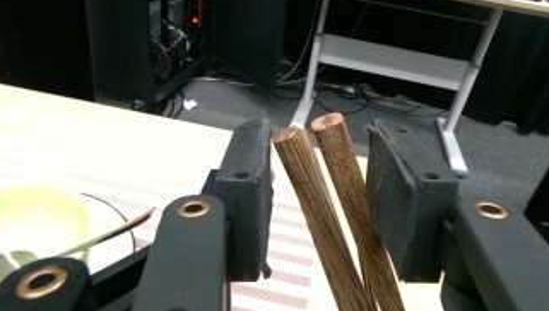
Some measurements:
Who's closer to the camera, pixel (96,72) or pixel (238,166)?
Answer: pixel (238,166)
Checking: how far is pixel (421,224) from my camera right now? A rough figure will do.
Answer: 8cm
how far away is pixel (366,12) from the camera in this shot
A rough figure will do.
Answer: 183cm
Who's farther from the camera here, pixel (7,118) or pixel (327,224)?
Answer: pixel (7,118)
